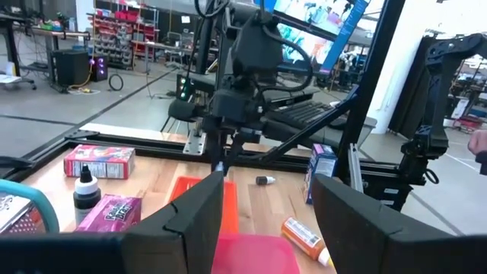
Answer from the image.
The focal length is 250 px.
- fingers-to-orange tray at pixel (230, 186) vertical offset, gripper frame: Down: 19.4 cm.
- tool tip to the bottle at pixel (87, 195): 33.5 cm.
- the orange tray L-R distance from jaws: Left: 4.0 cm.
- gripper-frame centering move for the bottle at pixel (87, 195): Left: 23.3 cm; down: 13.5 cm.
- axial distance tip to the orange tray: 32.5 cm.
